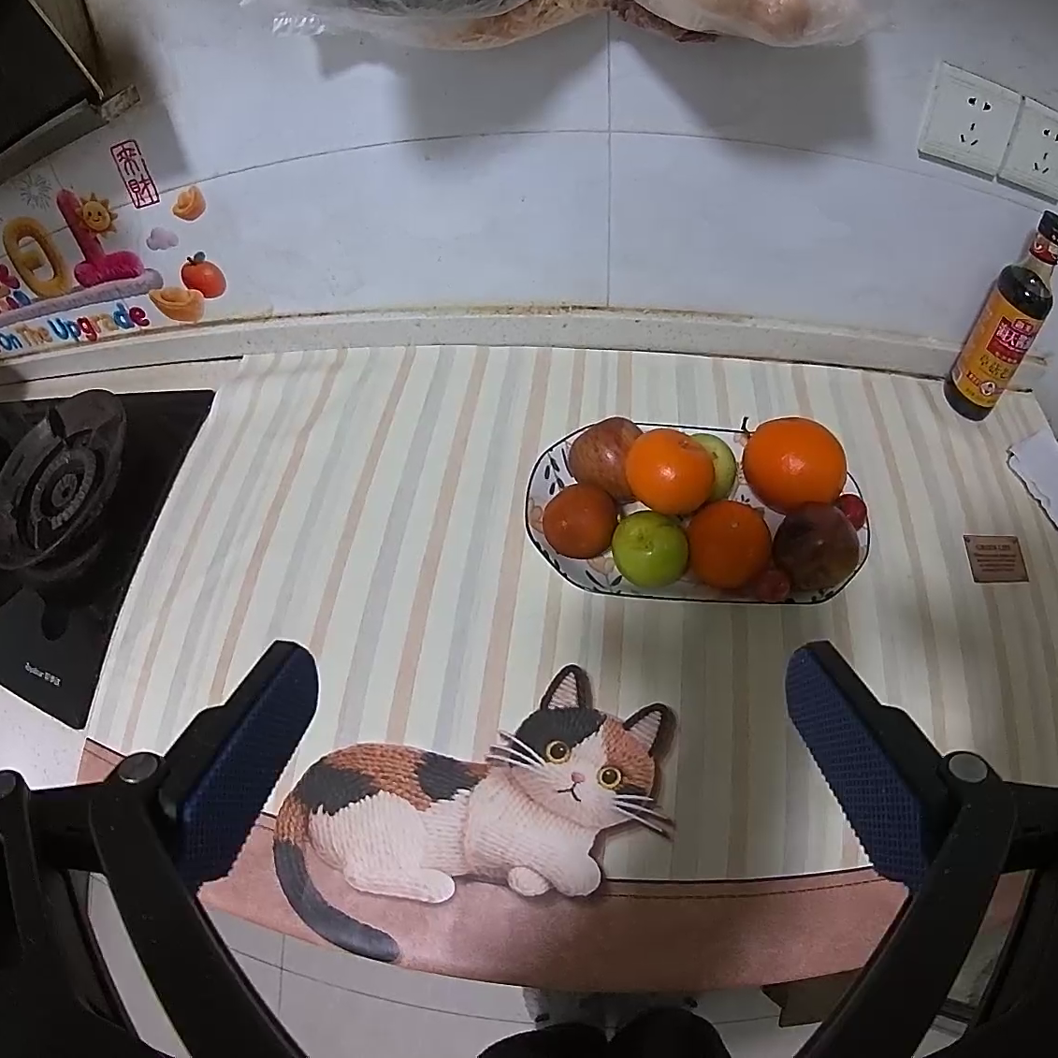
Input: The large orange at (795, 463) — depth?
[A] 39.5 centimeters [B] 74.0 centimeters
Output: A
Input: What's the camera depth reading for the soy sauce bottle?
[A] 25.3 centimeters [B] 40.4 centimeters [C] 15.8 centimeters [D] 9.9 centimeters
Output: B
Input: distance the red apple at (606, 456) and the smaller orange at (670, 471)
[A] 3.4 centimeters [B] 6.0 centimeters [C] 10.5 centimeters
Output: B
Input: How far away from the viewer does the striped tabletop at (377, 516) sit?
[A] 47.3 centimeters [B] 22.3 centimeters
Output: A
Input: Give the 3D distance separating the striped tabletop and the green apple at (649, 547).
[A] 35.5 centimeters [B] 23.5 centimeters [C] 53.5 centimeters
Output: B
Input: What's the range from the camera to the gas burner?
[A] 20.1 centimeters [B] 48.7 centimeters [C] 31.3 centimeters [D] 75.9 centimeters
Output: B
